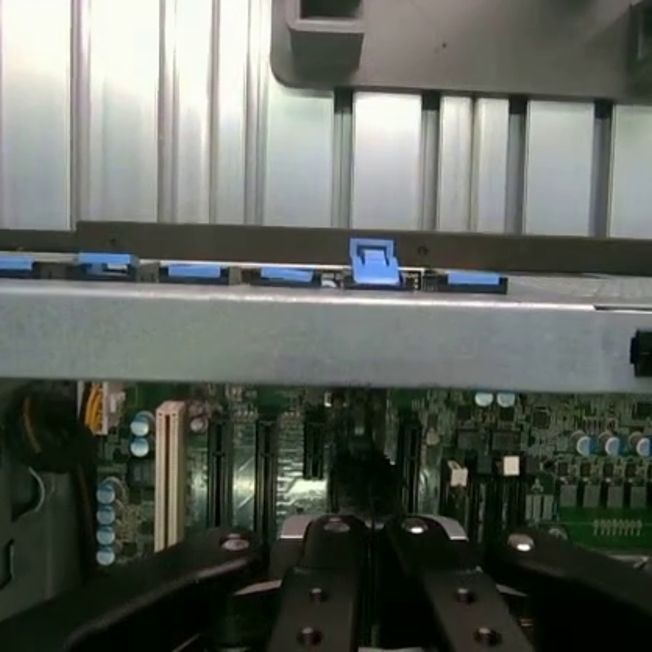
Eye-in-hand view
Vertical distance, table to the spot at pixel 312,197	0 centimetres
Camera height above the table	28 centimetres
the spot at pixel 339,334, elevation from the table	17 centimetres
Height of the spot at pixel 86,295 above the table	17 centimetres
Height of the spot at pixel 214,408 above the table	2 centimetres
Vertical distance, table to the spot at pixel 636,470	2 centimetres
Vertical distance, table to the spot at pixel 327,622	21 centimetres
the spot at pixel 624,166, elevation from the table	0 centimetres
